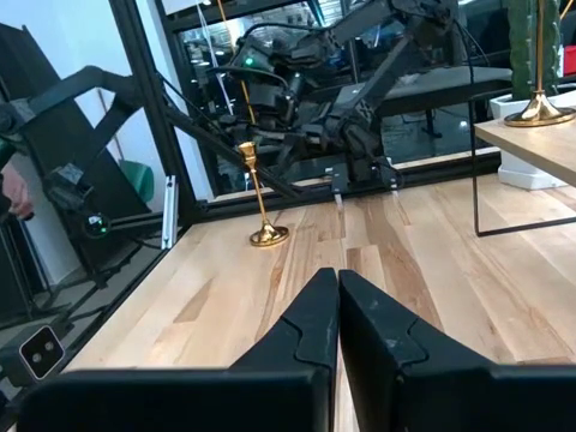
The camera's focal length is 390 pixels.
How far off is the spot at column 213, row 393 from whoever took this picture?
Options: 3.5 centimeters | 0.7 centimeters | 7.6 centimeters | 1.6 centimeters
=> 3.5 centimeters
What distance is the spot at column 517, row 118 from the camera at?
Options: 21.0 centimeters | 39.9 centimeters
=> 39.9 centimeters
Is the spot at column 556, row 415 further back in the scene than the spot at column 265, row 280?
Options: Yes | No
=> No
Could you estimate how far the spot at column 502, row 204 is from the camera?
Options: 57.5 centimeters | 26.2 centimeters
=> 57.5 centimeters
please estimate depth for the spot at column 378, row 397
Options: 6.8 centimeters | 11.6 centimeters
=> 6.8 centimeters
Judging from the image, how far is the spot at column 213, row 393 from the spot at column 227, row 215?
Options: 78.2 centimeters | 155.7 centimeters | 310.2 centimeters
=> 78.2 centimeters
